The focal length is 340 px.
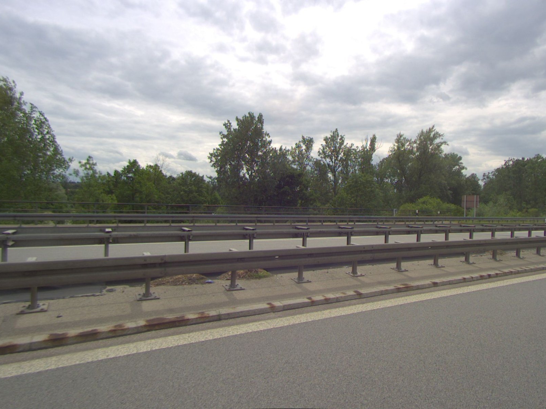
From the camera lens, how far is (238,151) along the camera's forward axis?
170ft

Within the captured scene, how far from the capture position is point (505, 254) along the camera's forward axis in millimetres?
9994

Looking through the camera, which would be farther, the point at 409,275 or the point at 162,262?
the point at 409,275

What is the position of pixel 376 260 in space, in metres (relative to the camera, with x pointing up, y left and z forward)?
(-1.29, -2.51, 7.95)

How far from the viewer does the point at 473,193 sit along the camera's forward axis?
35575 millimetres

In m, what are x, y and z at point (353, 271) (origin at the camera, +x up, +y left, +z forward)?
(-1.34, -1.67, 6.88)

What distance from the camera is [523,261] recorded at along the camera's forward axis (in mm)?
9173

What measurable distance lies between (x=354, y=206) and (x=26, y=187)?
150ft

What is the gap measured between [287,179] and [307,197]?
580 centimetres

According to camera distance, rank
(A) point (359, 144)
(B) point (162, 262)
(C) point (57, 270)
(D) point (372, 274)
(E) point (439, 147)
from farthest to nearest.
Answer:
(A) point (359, 144), (E) point (439, 147), (D) point (372, 274), (B) point (162, 262), (C) point (57, 270)

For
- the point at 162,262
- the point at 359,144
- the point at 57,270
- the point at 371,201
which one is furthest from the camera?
the point at 359,144

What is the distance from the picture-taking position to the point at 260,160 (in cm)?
5358

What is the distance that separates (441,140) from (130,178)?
6702 centimetres

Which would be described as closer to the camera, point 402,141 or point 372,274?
point 372,274

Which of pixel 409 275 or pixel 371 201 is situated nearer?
pixel 409 275

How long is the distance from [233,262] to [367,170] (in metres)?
69.4

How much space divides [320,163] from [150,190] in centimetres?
3699

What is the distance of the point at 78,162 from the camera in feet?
168

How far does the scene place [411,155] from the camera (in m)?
71.6

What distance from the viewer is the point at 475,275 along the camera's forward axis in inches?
296

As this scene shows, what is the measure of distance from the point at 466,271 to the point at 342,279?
3.43 metres

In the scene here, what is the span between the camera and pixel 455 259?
8.73 metres

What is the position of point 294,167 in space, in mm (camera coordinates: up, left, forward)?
(6164, -3797, 58095)
